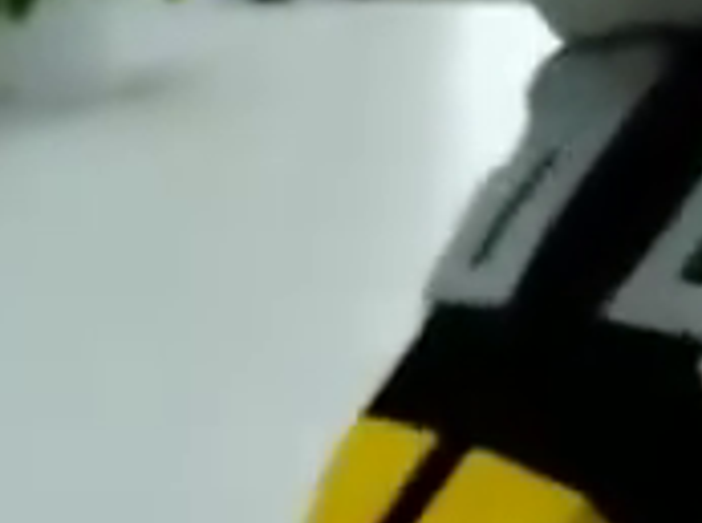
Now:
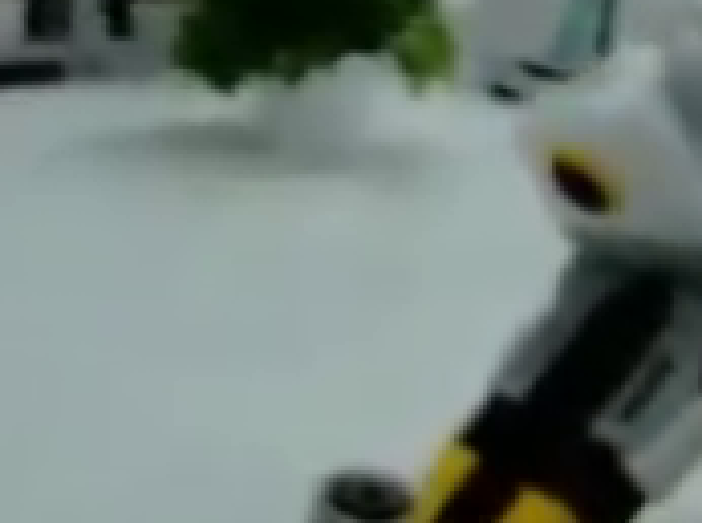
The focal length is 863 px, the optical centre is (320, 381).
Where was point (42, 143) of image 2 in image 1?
out of view
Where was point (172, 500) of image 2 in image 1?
out of view
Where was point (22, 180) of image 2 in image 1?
out of view
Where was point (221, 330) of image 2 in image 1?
out of view
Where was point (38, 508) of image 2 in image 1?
out of view
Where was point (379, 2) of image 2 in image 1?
out of view
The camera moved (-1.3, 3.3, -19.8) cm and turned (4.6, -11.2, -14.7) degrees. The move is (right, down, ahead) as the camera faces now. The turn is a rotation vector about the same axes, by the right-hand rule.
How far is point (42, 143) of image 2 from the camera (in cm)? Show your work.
In image 1: out of view, so can't triangulate
Depth ≈ 89.5 cm
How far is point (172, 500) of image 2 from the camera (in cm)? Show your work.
In image 1: out of view, so can't triangulate
Depth ≈ 33.2 cm
